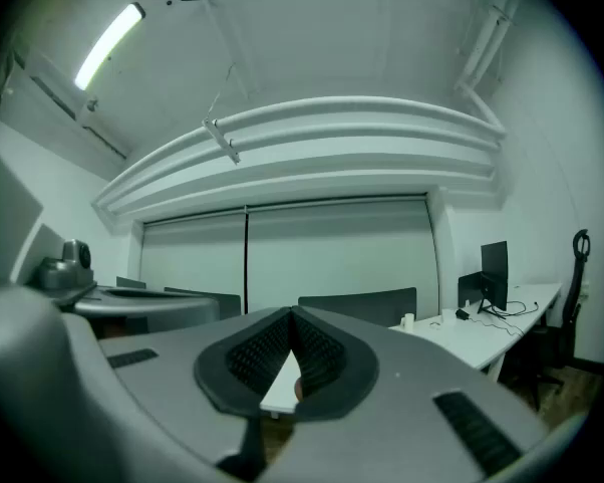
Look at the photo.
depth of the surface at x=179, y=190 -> 128.3 cm
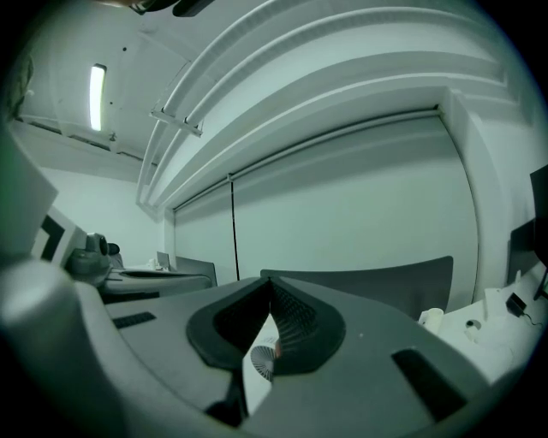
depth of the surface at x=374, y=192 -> 58.8 cm
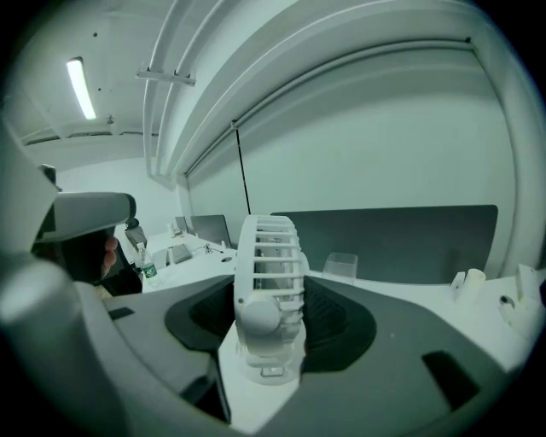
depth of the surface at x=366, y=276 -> 34.6 cm
